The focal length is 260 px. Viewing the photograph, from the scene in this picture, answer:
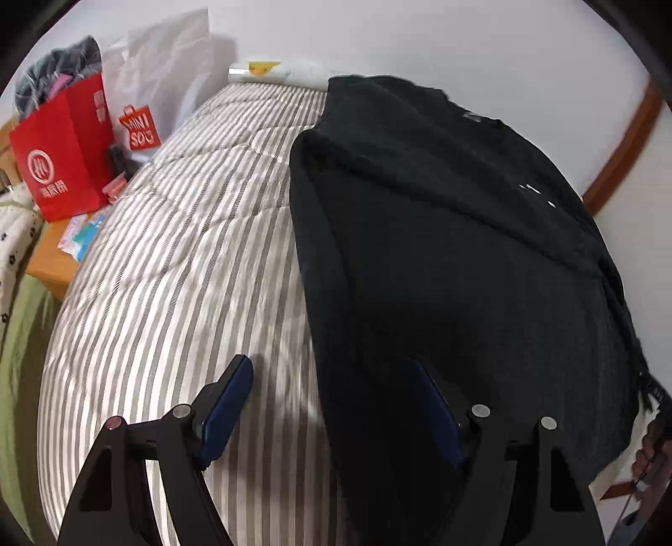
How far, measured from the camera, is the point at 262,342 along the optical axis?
4.79 inches

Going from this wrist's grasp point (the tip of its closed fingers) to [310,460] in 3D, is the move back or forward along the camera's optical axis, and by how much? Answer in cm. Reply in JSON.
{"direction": "back", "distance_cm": 3.4}

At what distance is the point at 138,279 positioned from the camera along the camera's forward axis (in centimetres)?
12.2

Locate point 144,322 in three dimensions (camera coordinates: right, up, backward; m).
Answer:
(-0.102, -0.019, -0.111)

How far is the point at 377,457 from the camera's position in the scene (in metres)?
0.098

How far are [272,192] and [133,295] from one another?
4.83 inches

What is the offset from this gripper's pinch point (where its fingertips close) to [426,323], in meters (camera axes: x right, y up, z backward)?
(0.054, 0.014, -0.007)

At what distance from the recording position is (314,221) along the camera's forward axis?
0.146m

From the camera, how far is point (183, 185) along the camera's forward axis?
0.555ft

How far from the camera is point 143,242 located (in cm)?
13.6

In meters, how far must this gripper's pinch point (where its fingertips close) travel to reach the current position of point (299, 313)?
0.027

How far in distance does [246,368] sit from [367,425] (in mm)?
62

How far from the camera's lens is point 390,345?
5.12 inches

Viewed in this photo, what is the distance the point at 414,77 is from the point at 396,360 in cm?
49.9

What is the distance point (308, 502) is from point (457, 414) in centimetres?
7.7

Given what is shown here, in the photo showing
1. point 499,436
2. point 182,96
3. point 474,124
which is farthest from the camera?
point 474,124

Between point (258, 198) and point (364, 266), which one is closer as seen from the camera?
point (364, 266)

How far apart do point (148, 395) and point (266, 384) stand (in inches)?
2.45

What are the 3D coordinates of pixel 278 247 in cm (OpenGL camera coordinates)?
(-3.3, 2.4, -15.5)

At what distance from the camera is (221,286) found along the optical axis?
0.437 ft

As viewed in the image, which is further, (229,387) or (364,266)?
(364,266)

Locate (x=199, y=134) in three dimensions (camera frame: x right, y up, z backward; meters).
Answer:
(-0.143, 0.165, -0.214)

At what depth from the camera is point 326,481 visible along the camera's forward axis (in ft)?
0.303

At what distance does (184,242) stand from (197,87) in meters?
0.373

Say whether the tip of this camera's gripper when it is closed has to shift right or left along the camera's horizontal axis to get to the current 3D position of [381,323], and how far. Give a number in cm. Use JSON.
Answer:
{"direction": "right", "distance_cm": 2.7}

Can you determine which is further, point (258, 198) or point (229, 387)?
point (258, 198)

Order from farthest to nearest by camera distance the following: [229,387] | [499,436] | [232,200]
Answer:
[232,200] → [229,387] → [499,436]
